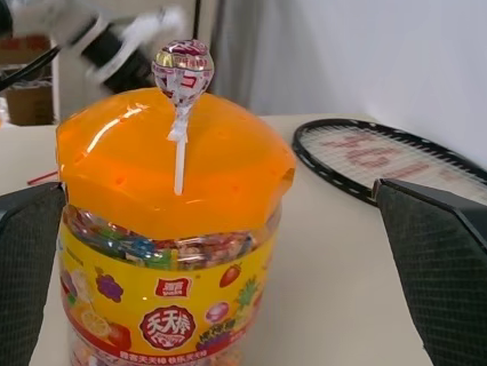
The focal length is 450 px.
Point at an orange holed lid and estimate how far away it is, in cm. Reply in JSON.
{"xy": [116, 153], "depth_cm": 23.2}
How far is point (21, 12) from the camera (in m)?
0.360
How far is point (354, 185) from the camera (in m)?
0.600
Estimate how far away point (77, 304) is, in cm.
27.5
